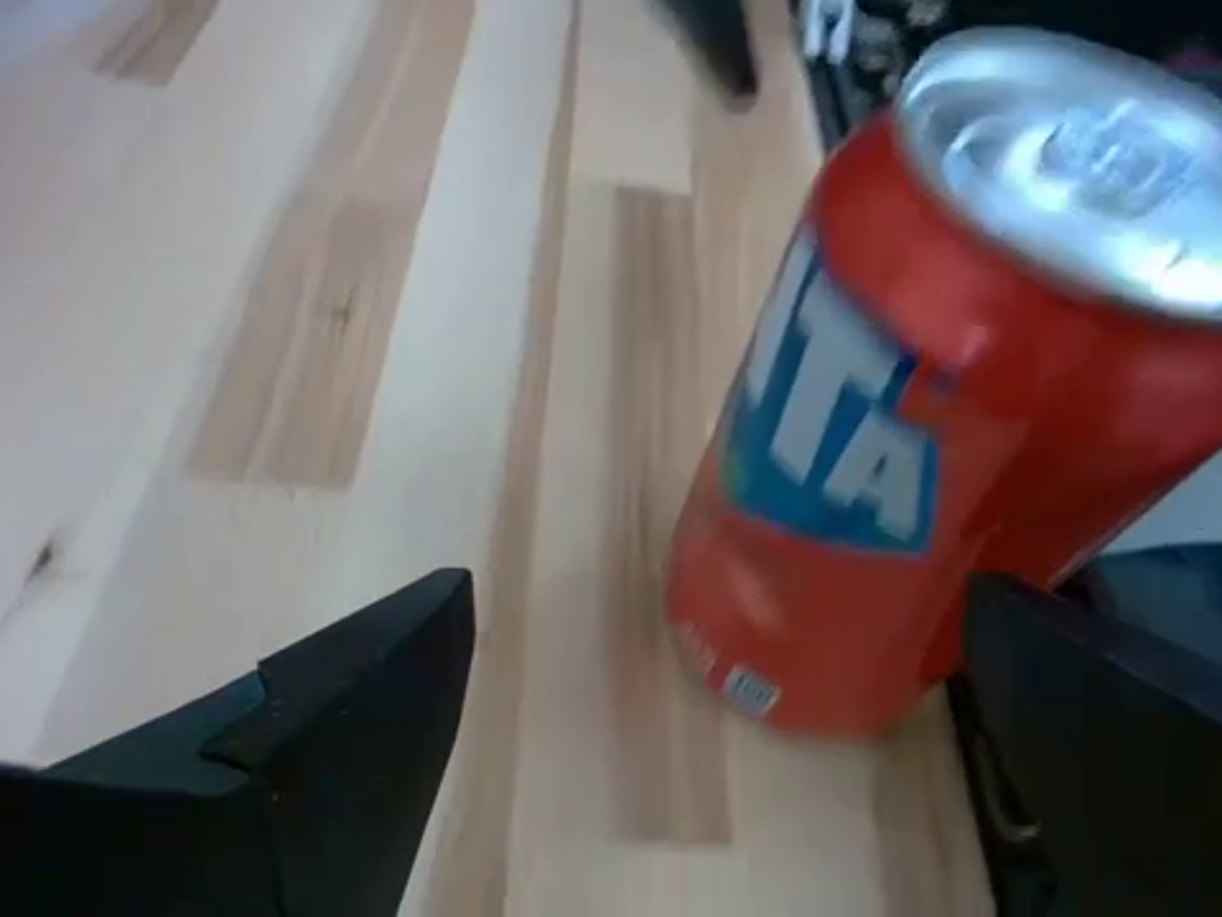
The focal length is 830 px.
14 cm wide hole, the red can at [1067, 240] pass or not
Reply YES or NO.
YES

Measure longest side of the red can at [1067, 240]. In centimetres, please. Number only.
12.8

